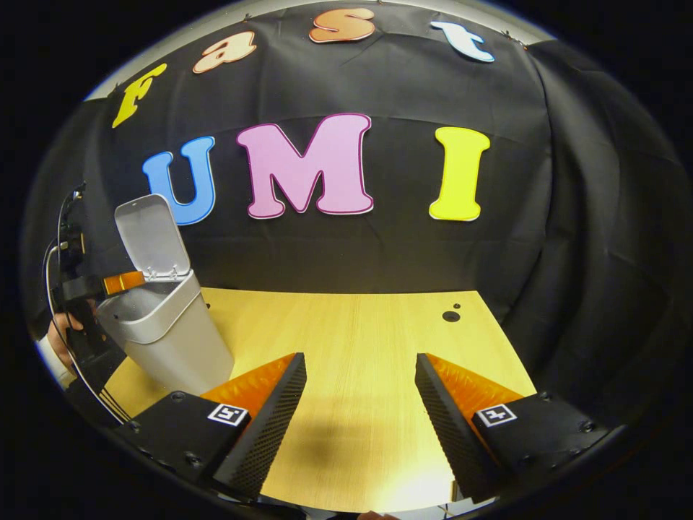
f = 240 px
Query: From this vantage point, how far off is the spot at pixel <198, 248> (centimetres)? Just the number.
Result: 70.0
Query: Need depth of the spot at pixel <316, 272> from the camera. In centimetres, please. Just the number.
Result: 74.9
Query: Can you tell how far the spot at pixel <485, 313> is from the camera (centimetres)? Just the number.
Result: 63.4
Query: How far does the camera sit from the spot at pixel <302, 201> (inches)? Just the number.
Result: 24.3
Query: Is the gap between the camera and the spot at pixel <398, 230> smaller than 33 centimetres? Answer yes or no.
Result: no
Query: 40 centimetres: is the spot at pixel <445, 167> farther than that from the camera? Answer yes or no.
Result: yes
